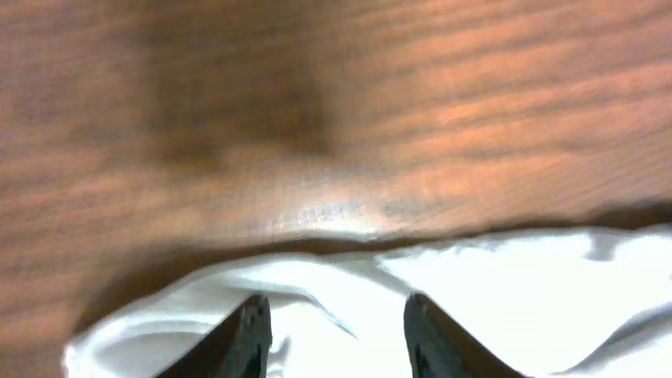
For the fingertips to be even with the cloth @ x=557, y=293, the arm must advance 6.2 cm.
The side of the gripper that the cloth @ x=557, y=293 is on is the right.
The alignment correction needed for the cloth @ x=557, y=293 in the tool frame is 11.3 cm right and 5.2 cm down.
